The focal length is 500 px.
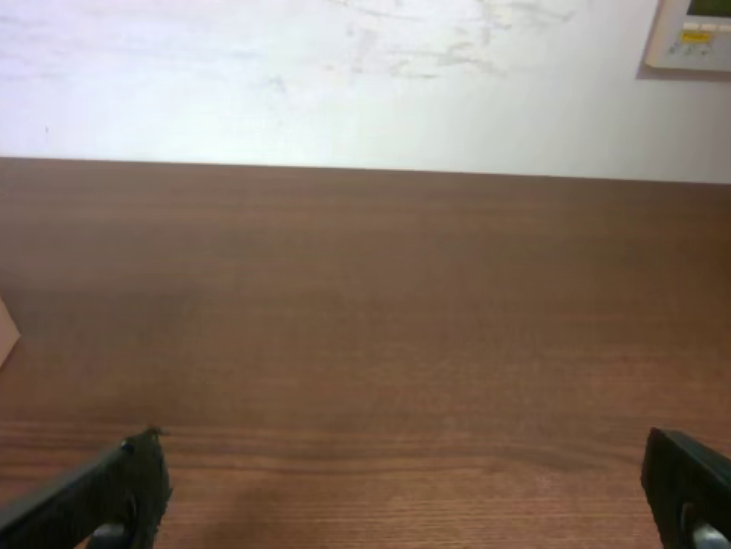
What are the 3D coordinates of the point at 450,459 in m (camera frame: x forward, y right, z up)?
(0.284, 0.049, -0.107)

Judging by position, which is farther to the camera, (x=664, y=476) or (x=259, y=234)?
(x=259, y=234)

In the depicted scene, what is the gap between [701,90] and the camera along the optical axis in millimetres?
561

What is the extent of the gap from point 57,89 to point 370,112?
0.346 m

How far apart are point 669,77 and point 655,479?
622 millimetres

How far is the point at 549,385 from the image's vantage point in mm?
330

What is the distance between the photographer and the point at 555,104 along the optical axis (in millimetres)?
575

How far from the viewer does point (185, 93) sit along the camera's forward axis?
1.884 ft

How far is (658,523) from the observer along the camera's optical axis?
0.086 m

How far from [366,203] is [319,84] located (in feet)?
0.493

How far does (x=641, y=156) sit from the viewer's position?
609 millimetres

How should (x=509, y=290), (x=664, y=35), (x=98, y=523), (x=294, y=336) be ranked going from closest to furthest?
1. (x=98, y=523)
2. (x=294, y=336)
3. (x=509, y=290)
4. (x=664, y=35)

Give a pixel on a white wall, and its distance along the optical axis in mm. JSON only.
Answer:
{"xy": [309, 77], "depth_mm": 563}

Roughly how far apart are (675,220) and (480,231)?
240mm

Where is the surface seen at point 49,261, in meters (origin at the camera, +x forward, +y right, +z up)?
(0.441, -0.266, 0.011)

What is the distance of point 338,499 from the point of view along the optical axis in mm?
264

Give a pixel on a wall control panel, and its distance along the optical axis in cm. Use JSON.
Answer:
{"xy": [711, 32], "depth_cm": 51.8}

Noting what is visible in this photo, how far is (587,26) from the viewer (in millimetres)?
527
